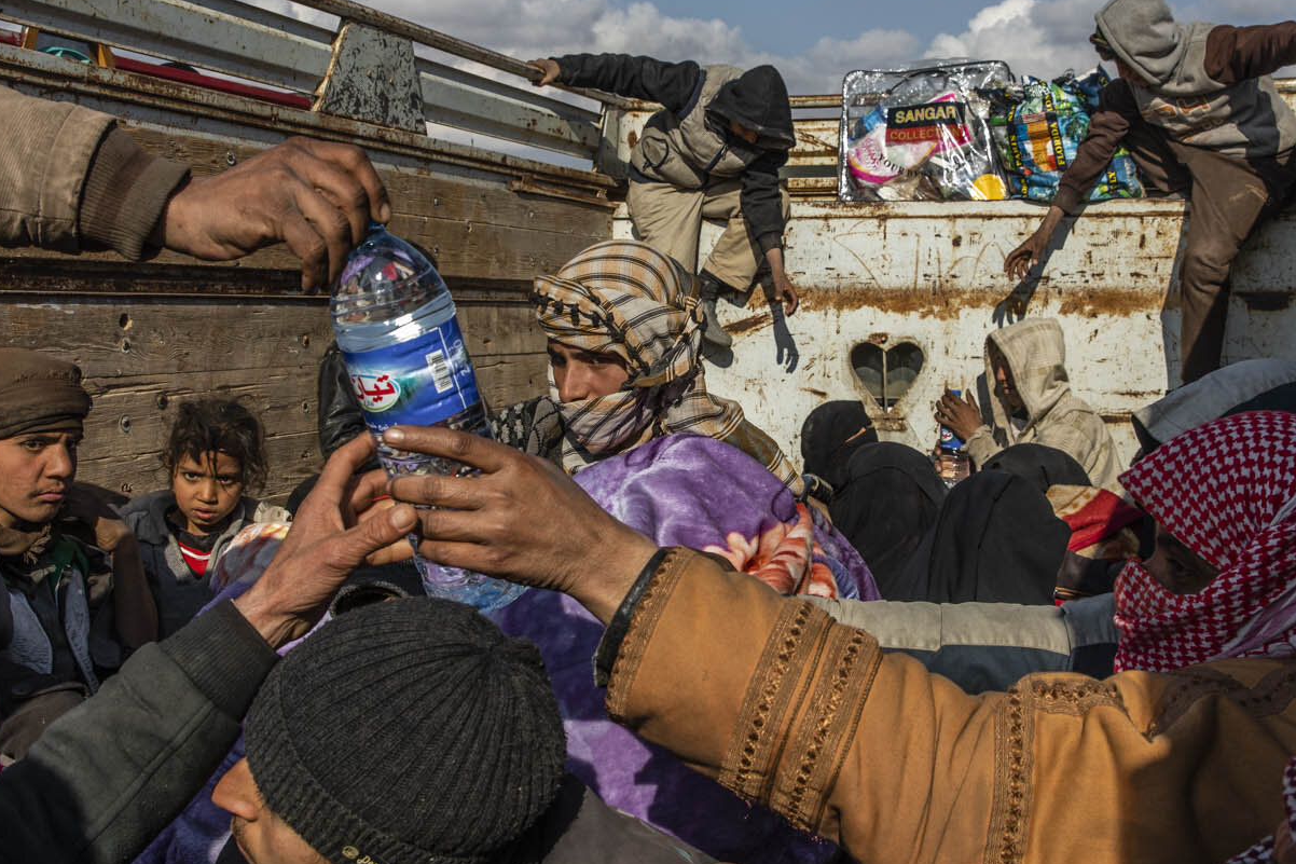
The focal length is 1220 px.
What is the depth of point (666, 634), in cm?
94.7
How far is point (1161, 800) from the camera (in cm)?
93.3
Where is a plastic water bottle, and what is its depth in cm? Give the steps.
Position in the image: (411, 375)
Endpoints: (372, 233), (480, 608)
Size in the image = sqrt((480 - 372)^2 + (608 - 233)^2) = 390 px
Physical size: about 34.6 cm
Depth = focal length * physical size / size in the image = 1220 * 34.6 / 390 = 108.2 cm
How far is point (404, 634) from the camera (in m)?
1.01
